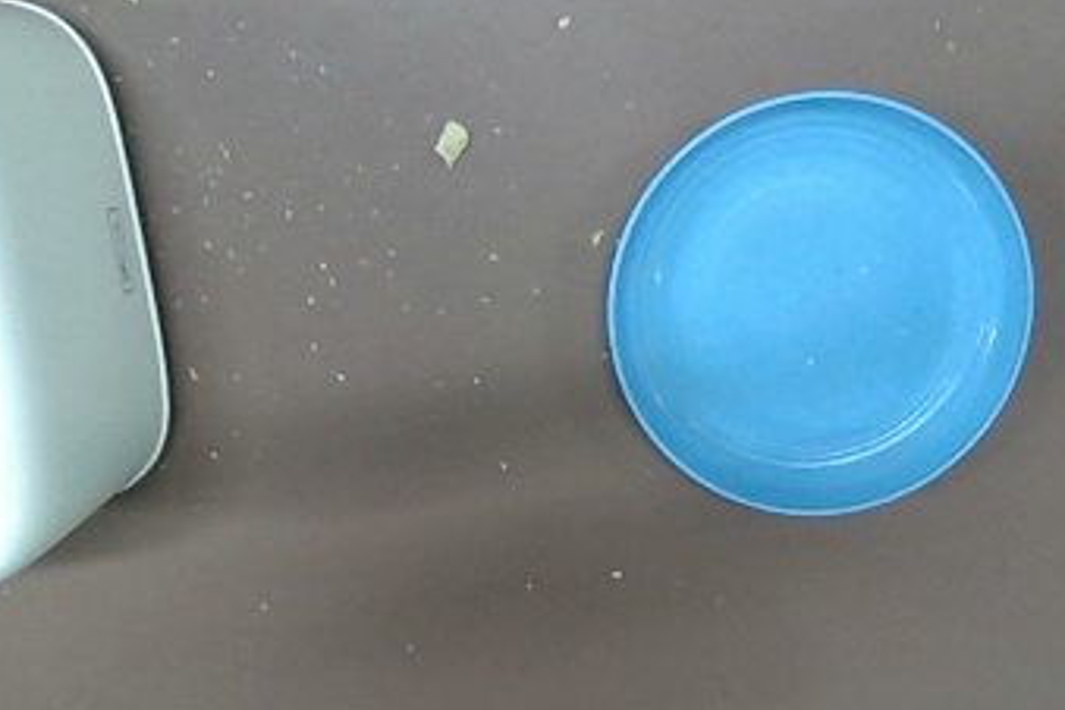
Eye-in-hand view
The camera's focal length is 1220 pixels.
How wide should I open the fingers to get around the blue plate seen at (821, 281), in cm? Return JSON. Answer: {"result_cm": 19.8}
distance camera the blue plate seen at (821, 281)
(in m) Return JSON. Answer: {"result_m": 0.577}
